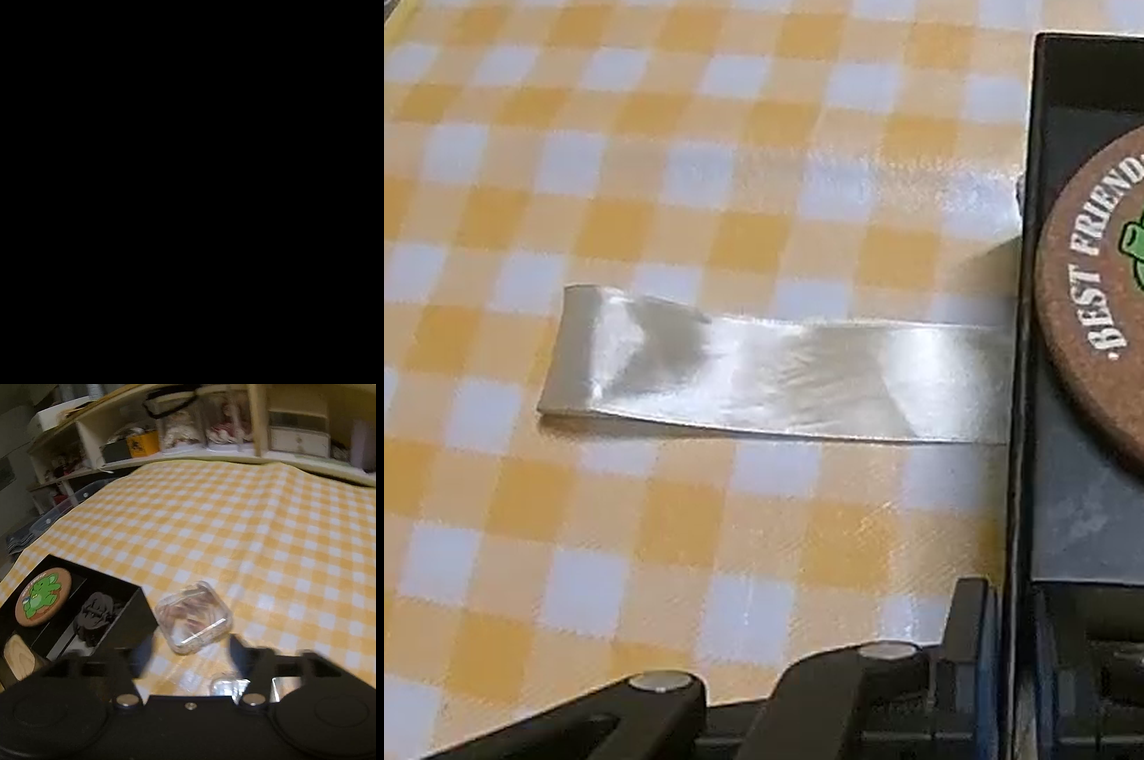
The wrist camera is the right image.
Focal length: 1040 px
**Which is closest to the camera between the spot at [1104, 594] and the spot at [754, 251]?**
the spot at [1104, 594]

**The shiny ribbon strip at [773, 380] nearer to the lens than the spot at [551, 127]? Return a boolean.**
true

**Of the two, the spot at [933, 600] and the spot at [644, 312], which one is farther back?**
the spot at [644, 312]

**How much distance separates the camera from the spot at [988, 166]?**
0.273m

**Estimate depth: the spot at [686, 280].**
0.272m

